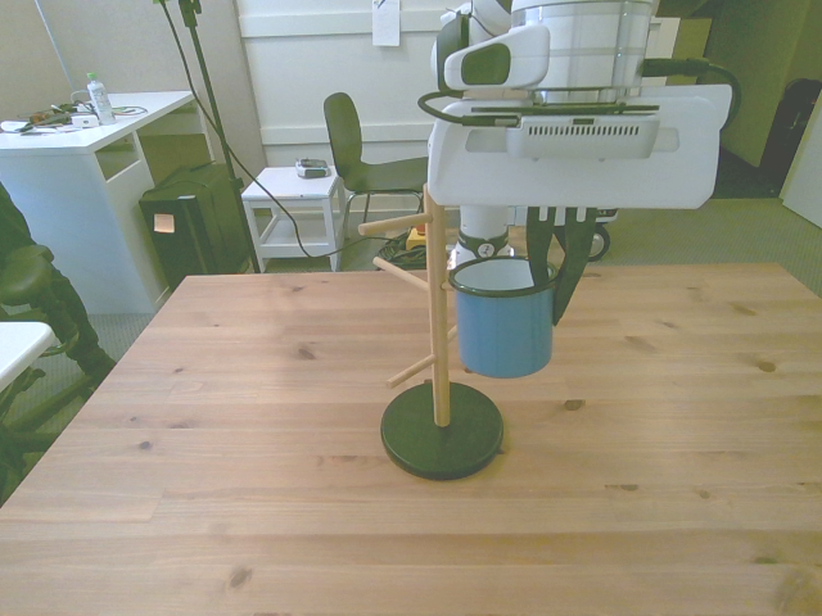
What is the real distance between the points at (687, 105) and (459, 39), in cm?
46.5
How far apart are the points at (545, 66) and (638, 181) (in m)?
0.105
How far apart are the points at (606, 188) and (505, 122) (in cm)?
8.5
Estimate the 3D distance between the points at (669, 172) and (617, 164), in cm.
3.5
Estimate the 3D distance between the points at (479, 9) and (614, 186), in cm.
36.8
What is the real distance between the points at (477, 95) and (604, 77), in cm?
7.8
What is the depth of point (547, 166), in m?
0.352
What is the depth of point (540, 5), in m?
0.298
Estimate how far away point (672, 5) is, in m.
0.373
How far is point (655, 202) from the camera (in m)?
0.350
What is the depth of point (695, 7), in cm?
37.1
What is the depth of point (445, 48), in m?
0.717
